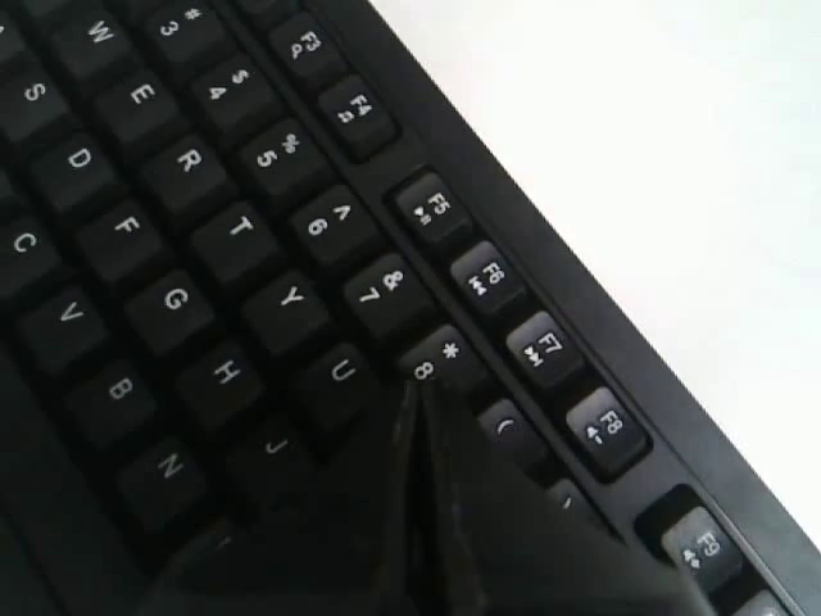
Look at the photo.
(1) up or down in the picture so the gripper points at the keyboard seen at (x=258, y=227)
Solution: up
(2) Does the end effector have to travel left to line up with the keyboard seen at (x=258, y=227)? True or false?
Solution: true
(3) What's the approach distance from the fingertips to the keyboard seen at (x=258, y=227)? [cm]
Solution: 3.0 centimeters
